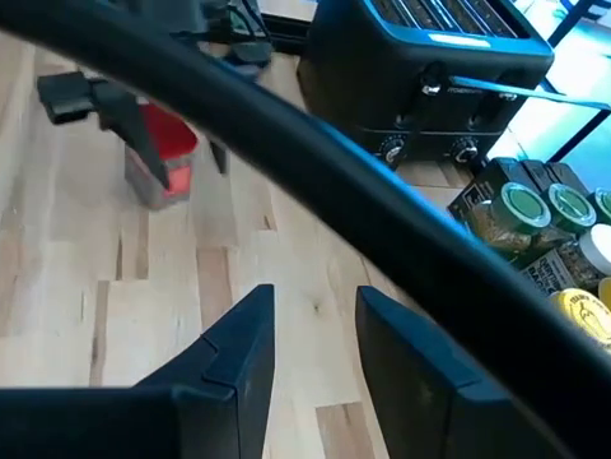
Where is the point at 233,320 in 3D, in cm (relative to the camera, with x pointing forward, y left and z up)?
(8.1, 1.4, -1.8)

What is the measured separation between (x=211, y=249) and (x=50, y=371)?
17.1 cm

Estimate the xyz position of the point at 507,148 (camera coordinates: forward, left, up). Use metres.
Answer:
(0.688, -0.325, 0.131)

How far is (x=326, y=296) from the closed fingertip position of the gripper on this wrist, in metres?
0.308

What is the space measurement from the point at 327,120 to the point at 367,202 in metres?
0.504

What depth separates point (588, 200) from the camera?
1.265 feet

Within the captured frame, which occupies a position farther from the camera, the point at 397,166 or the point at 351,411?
the point at 397,166

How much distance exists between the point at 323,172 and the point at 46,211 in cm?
40.6

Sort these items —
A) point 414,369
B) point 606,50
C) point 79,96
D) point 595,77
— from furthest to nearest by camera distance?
point 606,50
point 595,77
point 79,96
point 414,369

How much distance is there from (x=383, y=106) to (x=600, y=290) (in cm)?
26.7

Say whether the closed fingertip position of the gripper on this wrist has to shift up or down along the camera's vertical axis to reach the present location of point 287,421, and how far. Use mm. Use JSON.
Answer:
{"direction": "down", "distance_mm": 136}

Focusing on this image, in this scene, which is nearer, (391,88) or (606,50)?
(391,88)

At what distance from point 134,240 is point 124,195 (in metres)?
0.056

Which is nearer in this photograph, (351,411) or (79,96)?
(79,96)

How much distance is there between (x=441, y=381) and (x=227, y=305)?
1.073 feet

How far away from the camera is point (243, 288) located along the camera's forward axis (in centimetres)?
38.8

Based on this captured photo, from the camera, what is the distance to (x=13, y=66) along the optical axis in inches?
18.01

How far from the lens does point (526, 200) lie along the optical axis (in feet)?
1.130

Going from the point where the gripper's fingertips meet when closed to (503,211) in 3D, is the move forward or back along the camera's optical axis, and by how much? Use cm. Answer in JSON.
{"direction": "forward", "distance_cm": 22.8}

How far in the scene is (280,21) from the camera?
26.36 inches

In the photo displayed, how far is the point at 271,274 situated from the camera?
0.407 meters

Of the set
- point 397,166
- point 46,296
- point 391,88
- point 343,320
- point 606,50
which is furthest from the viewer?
point 606,50

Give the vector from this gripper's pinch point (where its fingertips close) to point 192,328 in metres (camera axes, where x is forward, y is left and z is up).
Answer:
(0.240, 0.100, -0.066)

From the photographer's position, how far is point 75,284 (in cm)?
33.8

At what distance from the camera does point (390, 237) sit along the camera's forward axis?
43 millimetres

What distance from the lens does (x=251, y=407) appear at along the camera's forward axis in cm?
6.8

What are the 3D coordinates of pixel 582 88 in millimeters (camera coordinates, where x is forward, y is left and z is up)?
(3063, -1967, 1004)
